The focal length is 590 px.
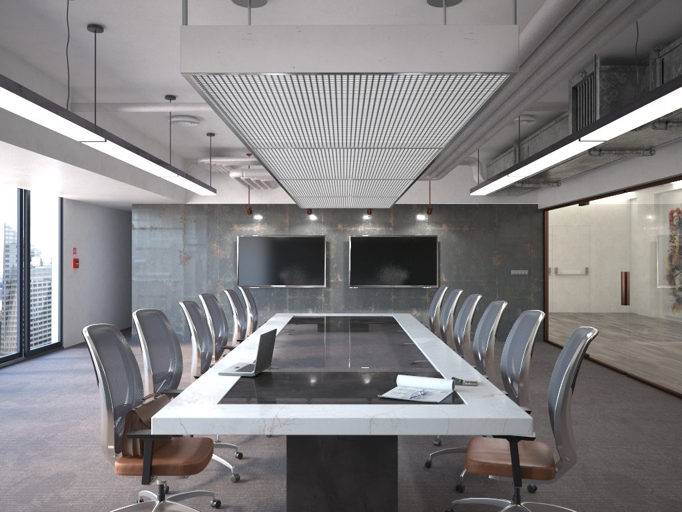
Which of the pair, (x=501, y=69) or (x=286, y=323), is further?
(x=286, y=323)

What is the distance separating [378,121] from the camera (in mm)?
3322

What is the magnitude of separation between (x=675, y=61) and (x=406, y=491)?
153 inches

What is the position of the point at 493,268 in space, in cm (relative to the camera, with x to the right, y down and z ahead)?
(280, 23, 1088)

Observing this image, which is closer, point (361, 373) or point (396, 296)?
point (361, 373)

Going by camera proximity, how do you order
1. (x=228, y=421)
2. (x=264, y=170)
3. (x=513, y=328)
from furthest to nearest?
1. (x=264, y=170)
2. (x=513, y=328)
3. (x=228, y=421)

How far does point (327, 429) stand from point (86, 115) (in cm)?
530

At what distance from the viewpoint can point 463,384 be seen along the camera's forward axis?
3.68 m

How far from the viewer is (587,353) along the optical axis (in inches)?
353

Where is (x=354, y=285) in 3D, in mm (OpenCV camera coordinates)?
(249, 528, 10773)

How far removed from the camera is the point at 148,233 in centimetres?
1092

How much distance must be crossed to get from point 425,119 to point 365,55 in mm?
974

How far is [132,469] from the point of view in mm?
3099

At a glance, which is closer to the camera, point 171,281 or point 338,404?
point 338,404

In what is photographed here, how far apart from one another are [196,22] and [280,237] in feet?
21.1

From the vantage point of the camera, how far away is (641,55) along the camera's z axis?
528cm

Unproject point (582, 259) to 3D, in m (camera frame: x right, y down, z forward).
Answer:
(3.75, 0.05, 9.17)

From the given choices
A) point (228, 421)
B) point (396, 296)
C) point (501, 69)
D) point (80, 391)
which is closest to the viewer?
point (501, 69)

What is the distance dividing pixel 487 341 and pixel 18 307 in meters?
7.21

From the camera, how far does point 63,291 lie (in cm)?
1009

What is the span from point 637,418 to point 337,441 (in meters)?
3.77

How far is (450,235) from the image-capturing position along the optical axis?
1089 centimetres

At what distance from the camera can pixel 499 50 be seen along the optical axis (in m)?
2.39
